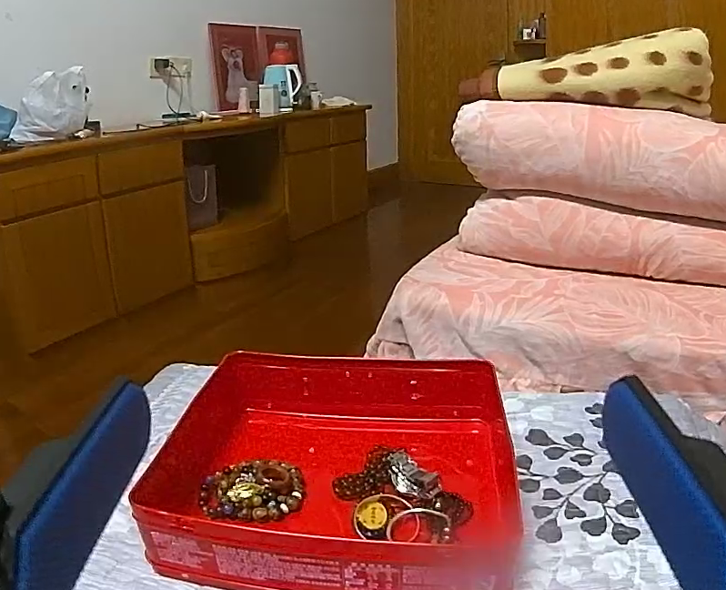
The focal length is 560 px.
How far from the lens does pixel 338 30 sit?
3.327 metres

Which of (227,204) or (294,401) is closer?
(294,401)

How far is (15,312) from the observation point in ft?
4.771

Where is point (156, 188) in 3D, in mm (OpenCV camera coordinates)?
(-725, -358, 1847)

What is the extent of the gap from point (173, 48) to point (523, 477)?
2.448 m

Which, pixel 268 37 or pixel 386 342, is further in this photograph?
pixel 268 37

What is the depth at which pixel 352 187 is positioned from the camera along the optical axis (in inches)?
117.78

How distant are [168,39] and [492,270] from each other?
1.977 metres

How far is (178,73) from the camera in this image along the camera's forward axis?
91.94 inches

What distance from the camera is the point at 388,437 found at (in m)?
0.509

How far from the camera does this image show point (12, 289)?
143.0 cm

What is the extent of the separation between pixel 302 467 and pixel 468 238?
751 mm

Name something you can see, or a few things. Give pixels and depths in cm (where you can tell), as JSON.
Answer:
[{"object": "coiled multicoloured bead bracelet", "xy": [253, 489]}, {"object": "red tin box", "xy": [321, 571], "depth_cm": 31.4}]

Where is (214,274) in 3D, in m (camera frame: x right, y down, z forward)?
(-0.583, -0.073, 2.148)

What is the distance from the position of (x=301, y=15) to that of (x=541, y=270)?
2627 mm

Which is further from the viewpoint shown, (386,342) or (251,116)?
(251,116)

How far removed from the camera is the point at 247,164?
2469 millimetres

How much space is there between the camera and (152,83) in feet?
7.315
